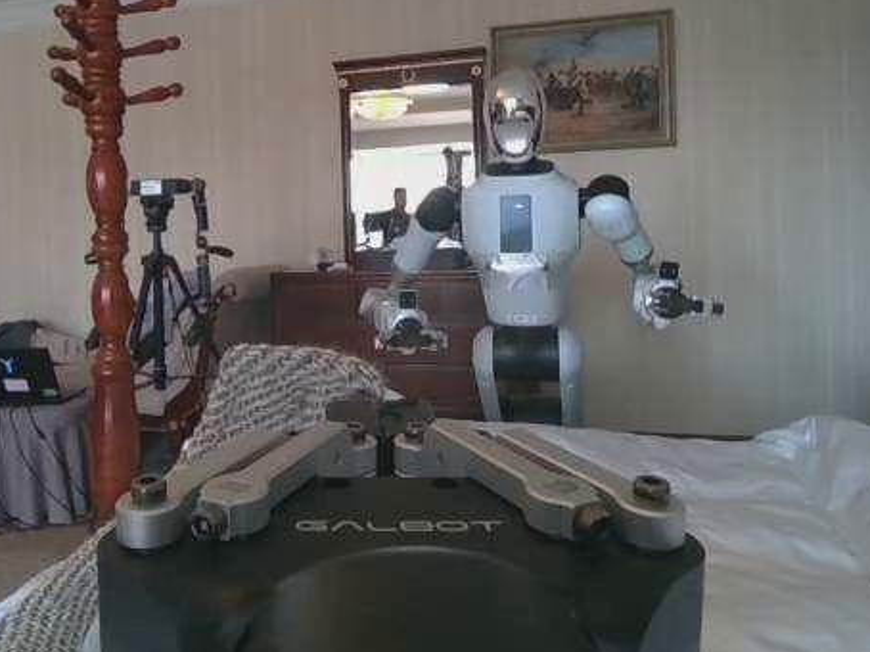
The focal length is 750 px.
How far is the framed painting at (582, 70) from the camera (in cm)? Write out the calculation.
Real size ≈ 58.8 cm
Edge pixels: (580, 20), (587, 148)
Size in the image = sqrt((587 - 580)^2 + (148 - 20)^2) = 128 px
Distance from the camera = focal length * real size / size in the image = 750 * 58.8 / 128 = 344.5 cm
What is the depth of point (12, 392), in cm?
287.5
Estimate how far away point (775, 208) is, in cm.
321.6
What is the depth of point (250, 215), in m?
3.940
